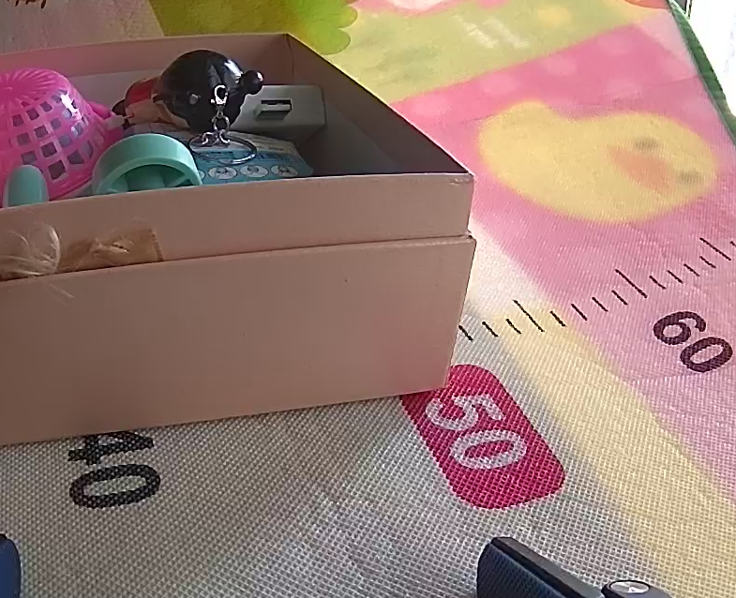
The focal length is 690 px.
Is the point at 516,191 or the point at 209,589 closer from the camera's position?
the point at 209,589

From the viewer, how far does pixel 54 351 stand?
0.512ft

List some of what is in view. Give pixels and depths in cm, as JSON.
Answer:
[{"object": "pink box", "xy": [98, 345], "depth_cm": 16.0}, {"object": "play mat", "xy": [567, 270], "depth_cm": 27.5}]

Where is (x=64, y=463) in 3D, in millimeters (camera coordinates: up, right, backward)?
(-42, -78, -166)

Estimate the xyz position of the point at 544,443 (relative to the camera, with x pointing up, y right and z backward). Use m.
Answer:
(-0.040, 0.051, -0.193)

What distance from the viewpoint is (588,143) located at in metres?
0.351

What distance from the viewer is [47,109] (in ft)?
0.752

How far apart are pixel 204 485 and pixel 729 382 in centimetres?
17.6

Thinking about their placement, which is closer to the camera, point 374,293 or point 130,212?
point 130,212

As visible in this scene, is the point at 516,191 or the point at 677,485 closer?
the point at 677,485

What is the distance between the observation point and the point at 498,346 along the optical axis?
23.2cm

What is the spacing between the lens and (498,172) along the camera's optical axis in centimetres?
33.8

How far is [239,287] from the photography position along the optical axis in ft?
0.540

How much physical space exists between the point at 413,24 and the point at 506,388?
1.048 ft

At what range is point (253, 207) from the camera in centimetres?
15.7

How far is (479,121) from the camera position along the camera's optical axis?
1.237 feet

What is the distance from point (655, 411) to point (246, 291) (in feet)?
0.439
